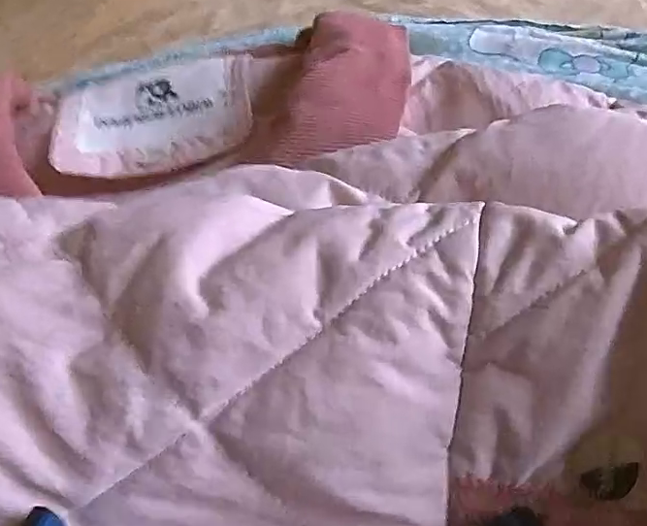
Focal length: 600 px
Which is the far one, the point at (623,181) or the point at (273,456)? the point at (623,181)
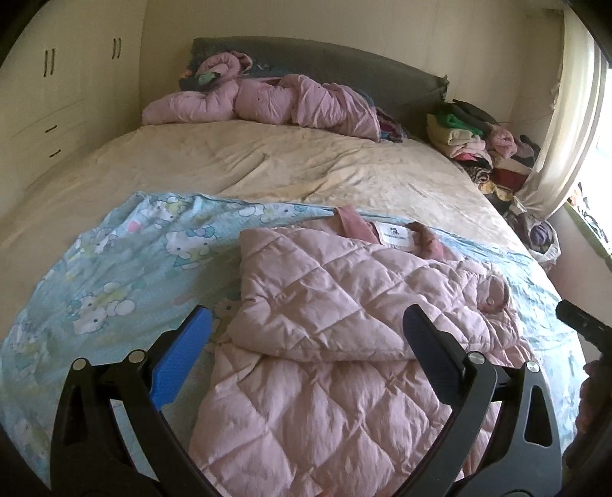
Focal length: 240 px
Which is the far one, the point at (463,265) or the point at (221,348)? the point at (463,265)
